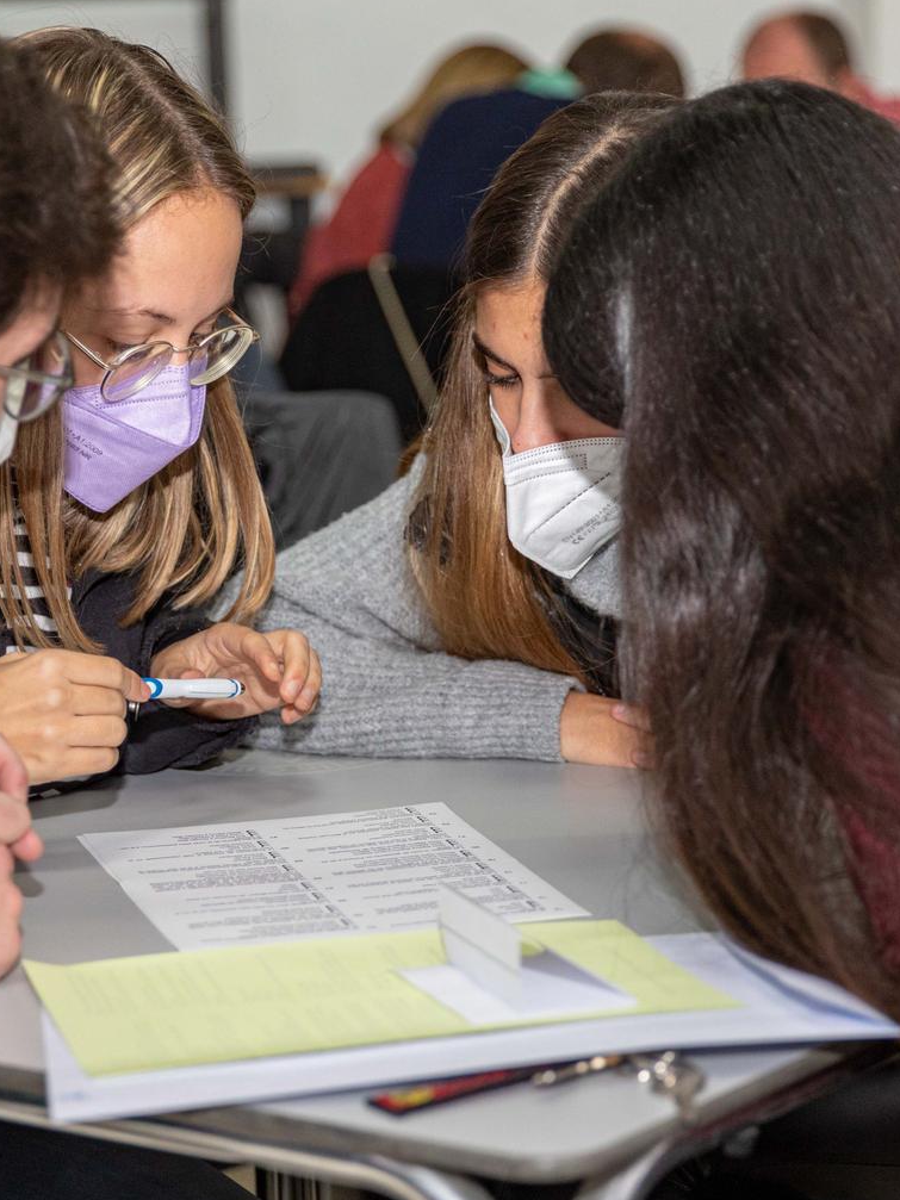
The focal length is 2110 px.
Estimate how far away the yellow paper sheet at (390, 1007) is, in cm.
103.9
